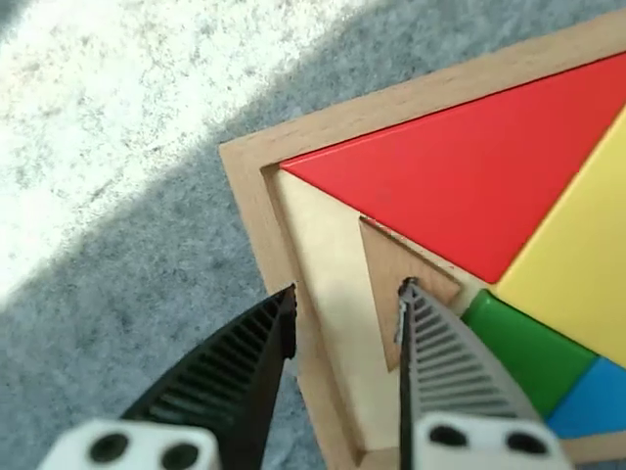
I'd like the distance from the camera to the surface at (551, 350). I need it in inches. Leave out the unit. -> 4.7
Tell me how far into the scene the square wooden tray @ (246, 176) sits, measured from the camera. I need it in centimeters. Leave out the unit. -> 12.0
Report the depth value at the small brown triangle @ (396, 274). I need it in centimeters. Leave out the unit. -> 12.4
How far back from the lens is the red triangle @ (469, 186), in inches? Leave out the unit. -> 4.3
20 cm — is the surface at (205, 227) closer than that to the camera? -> yes
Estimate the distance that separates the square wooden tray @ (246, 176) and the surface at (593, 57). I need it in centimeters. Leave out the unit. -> 8.7
